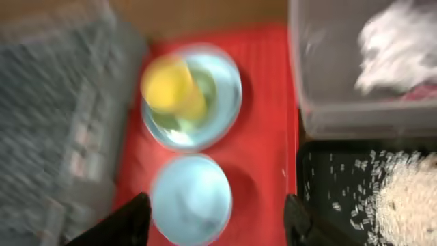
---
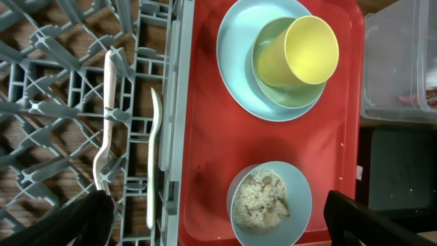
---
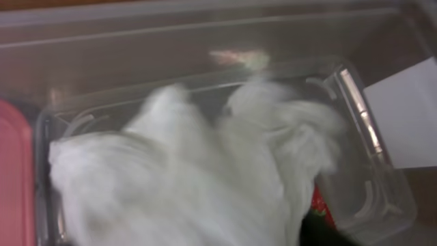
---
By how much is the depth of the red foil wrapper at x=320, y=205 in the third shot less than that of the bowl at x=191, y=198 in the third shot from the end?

133 millimetres

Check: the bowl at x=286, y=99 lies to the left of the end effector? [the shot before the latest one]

no

